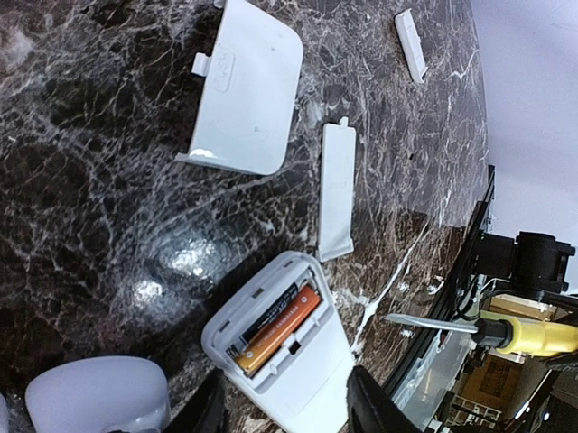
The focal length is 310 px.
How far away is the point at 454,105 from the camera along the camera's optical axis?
26.7 centimetres

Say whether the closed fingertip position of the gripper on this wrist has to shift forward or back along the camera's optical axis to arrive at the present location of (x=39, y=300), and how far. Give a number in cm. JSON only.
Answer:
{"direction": "back", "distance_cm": 2.9}

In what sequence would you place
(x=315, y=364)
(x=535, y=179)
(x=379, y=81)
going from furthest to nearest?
(x=535, y=179), (x=379, y=81), (x=315, y=364)

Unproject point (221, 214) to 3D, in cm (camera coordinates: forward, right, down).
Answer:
(10.2, -2.0, -0.1)

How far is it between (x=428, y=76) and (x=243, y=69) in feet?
0.62

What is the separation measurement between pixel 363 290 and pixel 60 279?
15.8cm

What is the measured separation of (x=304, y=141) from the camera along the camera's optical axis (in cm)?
12.4

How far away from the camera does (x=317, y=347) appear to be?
12.4 cm

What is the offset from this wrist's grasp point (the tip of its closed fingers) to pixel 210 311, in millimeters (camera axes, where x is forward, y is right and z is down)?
(12, -27, -21)

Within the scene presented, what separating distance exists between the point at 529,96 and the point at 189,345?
0.58 m

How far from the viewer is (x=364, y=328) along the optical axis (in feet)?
0.63

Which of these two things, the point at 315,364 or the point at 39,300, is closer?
the point at 39,300

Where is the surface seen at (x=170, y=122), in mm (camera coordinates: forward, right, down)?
(83, -32, -28)

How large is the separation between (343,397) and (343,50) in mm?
182

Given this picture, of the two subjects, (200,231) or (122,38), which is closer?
(122,38)

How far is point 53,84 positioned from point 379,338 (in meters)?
0.24

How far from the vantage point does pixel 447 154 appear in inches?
10.24

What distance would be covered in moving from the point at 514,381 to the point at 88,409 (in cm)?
569.8

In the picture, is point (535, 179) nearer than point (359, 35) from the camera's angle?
No

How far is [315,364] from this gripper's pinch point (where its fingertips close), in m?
0.04

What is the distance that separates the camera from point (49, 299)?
65mm

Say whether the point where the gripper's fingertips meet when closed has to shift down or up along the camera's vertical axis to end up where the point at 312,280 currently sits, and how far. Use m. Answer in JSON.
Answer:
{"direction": "up", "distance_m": 0.030}

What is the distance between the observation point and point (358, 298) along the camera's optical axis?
0.18 m

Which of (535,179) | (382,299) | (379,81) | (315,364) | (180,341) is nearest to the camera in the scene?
(180,341)

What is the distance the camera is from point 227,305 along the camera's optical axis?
10.4 cm

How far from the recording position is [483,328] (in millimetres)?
115

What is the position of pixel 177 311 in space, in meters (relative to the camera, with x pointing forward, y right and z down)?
(0.095, -0.034, 0.031)
